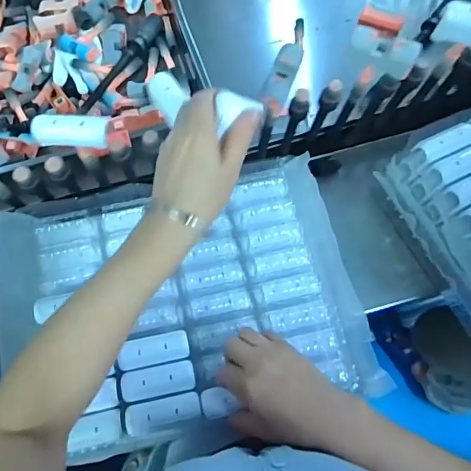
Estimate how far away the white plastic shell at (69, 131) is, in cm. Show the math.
Opposite edges: (30, 128), (107, 133)
Actual size ≈ 7.8 cm
Apparent size = √((107 − 30)² + (133 − 128)²) = 77 px
Focal length ≈ 440 px
Distance = focal length × actual size ÷ apparent size = 440 × 7.8 ÷ 77 = 44.6 cm
